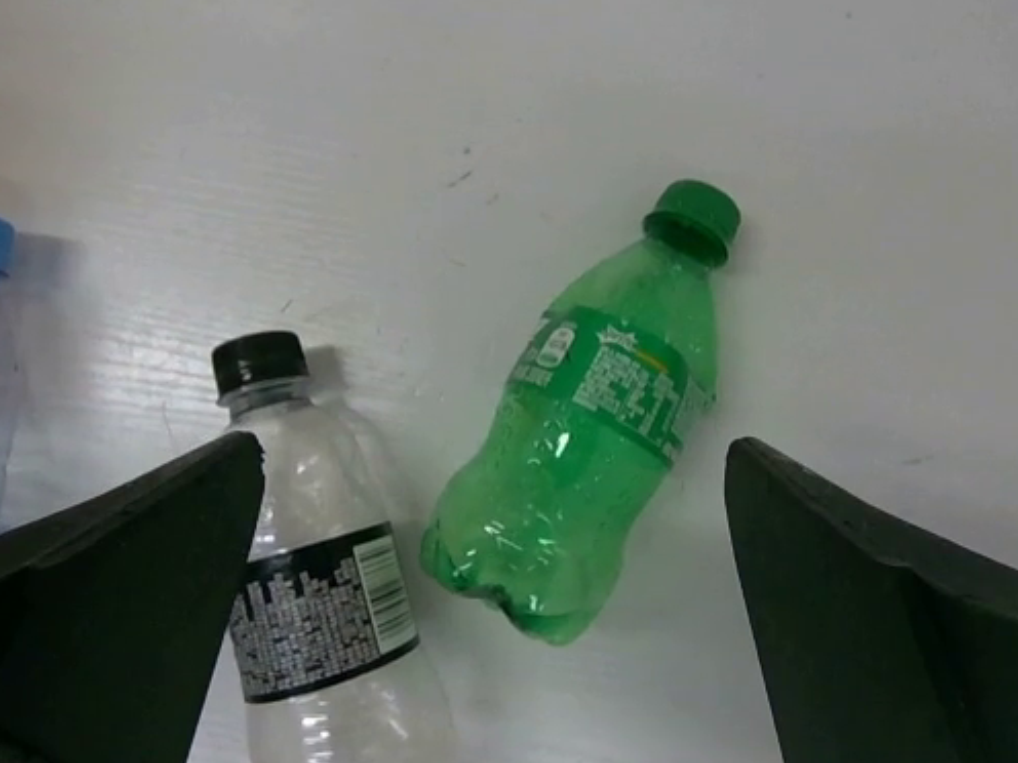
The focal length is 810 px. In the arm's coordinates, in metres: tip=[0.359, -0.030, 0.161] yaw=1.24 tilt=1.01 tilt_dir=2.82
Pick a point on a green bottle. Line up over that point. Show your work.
Green bottle: pixel (596, 421)
Going straight down, the gripper lands at: (506, 457)
Offset right in the image: about 0.026 m
Offset up in the image: about 0.011 m
Image right, in the arm's axes = (cos(yaw), sin(yaw)) = (cos(1.24), sin(1.24)) = (0.325, 0.946)
Image up, in the arm's axes = (-sin(yaw), cos(yaw)) = (-0.946, 0.325)
Move = offset right * image right + offset up * image up = 0.026 * (0.325, 0.946) + 0.011 * (-0.946, 0.325) = (-0.002, 0.028) m
New position = tip + move = (0.359, -0.030) + (-0.002, 0.028) = (0.357, -0.002) m
Distance to move = sqrt((-0.002)^2 + 0.028^2) = 0.028 m
Lined up before the move (within 0.02 m)? 0.028 >= 0.02, so no
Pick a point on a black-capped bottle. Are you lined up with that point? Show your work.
Black-capped bottle: pixel (323, 626)
Going straight down, the gripper lands at: (506, 457)
Offset right in the image: about -0.053 m
Offset up in the image: about -0.050 m
Image right, in the arm's axes = (cos(yaw), sin(yaw)) = (cos(1.24), sin(1.24)) = (0.325, 0.946)
Image up, in the arm's axes = (-sin(yaw), cos(yaw)) = (-0.946, 0.325)
Move = offset right * image right + offset up * image up = -0.053 * (0.325, 0.946) + (-0.050) * (-0.946, 0.325) = (0.030, -0.066) m
New position = tip + move = (0.359, -0.030) + (0.030, -0.066) = (0.389, -0.096) m
Distance to move = sqrt(0.030^2 + (-0.066)^2) = 0.072 m
Lined up (within 0.02 m)? 0.072 >= 0.02, so no
